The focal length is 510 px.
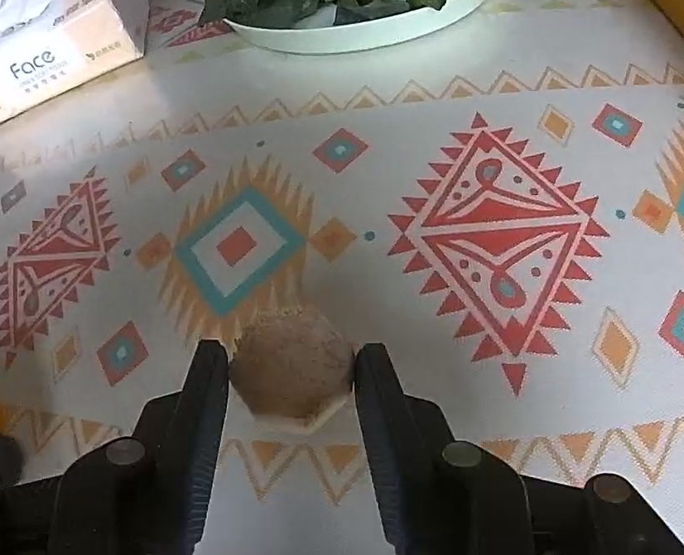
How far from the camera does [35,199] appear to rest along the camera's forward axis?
0.228 m

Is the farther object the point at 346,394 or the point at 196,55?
the point at 196,55

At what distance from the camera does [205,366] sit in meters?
0.105

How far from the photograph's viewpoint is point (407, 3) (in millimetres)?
206

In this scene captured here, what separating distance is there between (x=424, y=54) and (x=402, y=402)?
18.2 centimetres

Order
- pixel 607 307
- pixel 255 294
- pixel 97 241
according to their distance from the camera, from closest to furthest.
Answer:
pixel 607 307 → pixel 255 294 → pixel 97 241

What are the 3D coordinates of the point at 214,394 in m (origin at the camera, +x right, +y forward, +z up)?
(-0.026, 0.100, -0.024)

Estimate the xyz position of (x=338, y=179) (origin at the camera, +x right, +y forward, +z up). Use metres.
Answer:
(-0.001, 0.188, 0.037)

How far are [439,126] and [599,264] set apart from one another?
84 millimetres

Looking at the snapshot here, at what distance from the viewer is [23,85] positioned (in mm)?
269

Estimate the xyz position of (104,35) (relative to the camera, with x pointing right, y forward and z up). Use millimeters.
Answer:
(-143, 260, 147)

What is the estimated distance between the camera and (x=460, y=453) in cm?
8.1

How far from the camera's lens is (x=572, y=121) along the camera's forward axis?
0.180m

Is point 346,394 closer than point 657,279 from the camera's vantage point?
Yes

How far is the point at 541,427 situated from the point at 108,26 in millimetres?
302

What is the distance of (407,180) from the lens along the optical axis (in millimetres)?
181

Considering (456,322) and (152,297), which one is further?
(152,297)

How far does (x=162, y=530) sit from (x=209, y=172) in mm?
165

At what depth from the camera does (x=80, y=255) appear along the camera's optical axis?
196 millimetres

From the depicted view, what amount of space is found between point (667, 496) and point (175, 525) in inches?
4.60

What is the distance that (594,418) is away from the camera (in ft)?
0.397

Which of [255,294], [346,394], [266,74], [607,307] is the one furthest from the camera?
[266,74]

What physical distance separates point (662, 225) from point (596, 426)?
7.3 centimetres
